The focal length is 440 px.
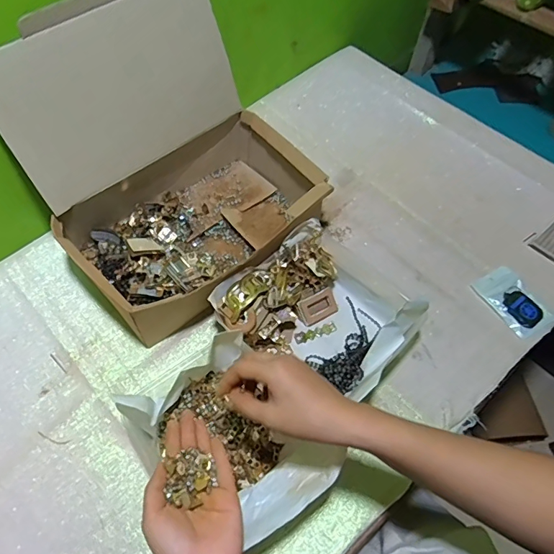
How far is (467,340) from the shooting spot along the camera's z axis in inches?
24.20

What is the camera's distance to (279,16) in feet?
2.394

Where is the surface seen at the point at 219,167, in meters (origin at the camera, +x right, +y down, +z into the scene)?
(-0.100, -0.185, 0.745)

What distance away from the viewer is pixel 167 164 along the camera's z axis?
0.660m

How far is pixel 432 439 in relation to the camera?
0.370 metres

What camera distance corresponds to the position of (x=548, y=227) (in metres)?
0.717

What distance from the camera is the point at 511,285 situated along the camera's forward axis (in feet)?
2.133

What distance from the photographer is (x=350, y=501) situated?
506 millimetres

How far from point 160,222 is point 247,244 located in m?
0.132

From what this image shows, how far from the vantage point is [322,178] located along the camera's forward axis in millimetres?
612

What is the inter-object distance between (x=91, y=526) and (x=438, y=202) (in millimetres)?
650

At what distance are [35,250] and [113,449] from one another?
32.7 centimetres

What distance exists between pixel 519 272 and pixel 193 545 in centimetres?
56.4

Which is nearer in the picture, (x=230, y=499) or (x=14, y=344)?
(x=230, y=499)

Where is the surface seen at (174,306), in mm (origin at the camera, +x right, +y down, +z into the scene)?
(-123, 35, 519)

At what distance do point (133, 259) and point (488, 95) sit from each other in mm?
901

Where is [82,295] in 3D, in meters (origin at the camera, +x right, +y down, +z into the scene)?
(-0.283, 0.027, 0.621)

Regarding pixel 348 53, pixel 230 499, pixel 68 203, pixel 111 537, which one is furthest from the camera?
pixel 348 53

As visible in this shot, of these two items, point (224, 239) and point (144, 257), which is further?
point (224, 239)

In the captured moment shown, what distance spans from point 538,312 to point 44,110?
685mm

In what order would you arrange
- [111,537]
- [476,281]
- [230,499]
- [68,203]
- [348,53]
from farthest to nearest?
1. [348,53]
2. [476,281]
3. [68,203]
4. [111,537]
5. [230,499]

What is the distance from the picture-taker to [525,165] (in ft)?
2.460

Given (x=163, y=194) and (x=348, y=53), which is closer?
(x=163, y=194)
